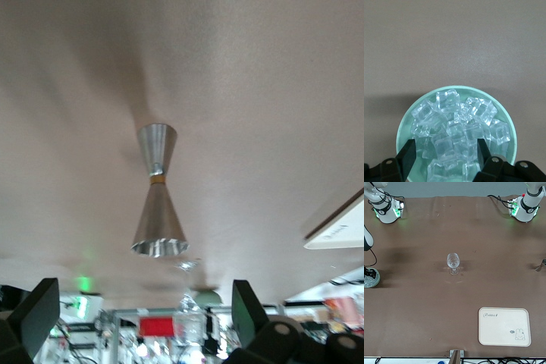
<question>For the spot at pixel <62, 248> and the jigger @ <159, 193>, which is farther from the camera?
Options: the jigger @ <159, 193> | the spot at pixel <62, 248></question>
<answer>the spot at pixel <62, 248></answer>
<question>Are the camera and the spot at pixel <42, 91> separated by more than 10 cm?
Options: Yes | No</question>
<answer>Yes</answer>
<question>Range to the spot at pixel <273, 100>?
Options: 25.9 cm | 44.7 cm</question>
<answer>25.9 cm</answer>
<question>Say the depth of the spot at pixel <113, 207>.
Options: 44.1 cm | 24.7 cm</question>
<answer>44.1 cm</answer>
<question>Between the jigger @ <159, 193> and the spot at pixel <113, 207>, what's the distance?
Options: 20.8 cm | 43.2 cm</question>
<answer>20.8 cm</answer>
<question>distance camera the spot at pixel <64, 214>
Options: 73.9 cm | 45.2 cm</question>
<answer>45.2 cm</answer>
